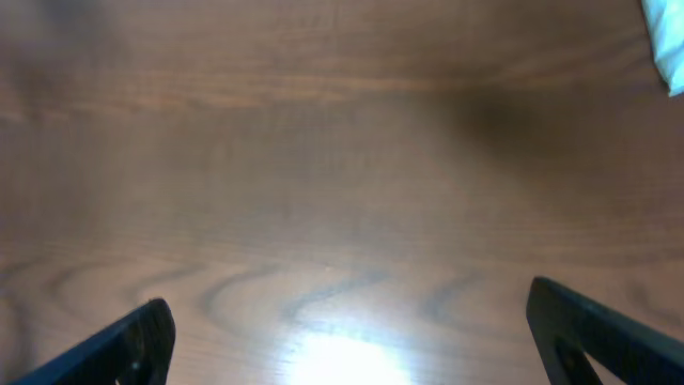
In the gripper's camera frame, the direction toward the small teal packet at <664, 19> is up.
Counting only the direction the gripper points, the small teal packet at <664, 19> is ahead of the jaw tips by 26.3 centimetres.
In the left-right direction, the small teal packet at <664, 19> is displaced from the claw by 27.9 centimetres to the right.
